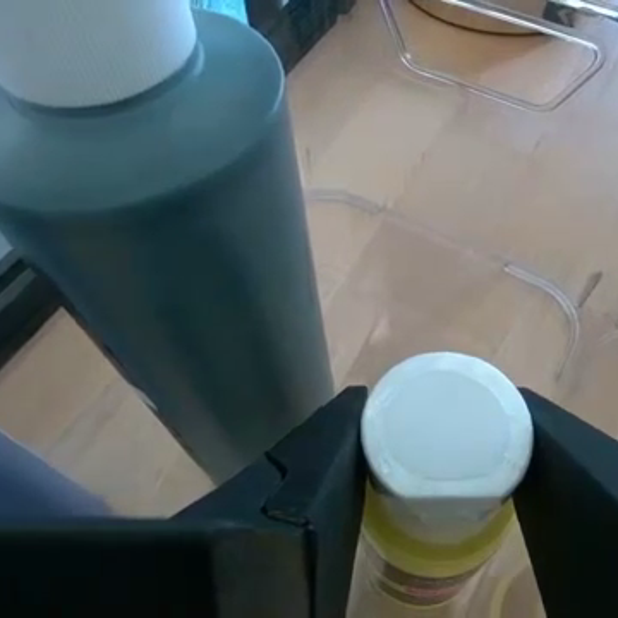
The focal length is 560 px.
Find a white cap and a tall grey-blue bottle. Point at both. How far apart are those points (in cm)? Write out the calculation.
White cap: pixel (448, 430), depth ≈ 8.4 cm
Tall grey-blue bottle: pixel (115, 139), depth ≈ 7.0 cm
Offset across the image ≈ 5.9 cm
Depth offset = 8.4 - 7.0 = 1.4 cm
Total distance = sqrt(offset across the image^2 + depth offset^2) = sqrt(5.9^2 + 1.4^2) = 6.1 cm
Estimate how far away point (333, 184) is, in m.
0.26
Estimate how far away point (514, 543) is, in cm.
17.8
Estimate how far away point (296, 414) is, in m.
0.14
